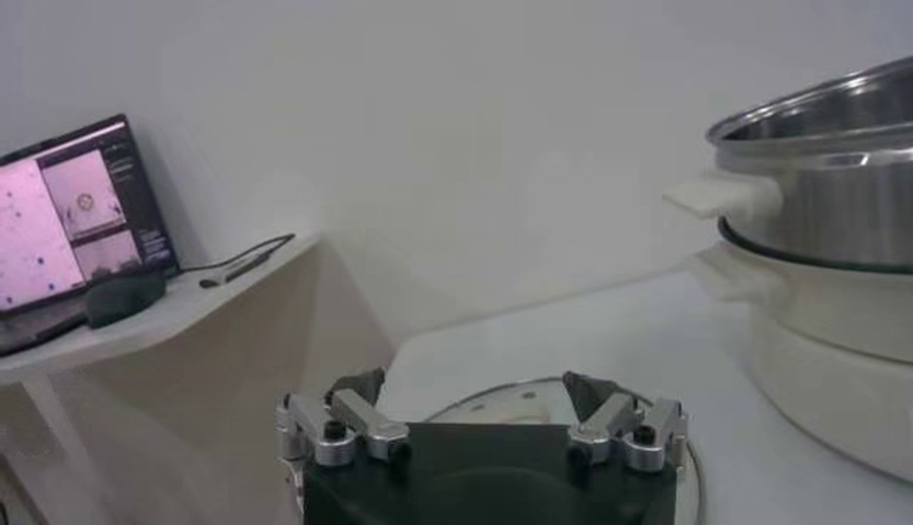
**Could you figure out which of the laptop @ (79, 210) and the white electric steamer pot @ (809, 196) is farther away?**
laptop

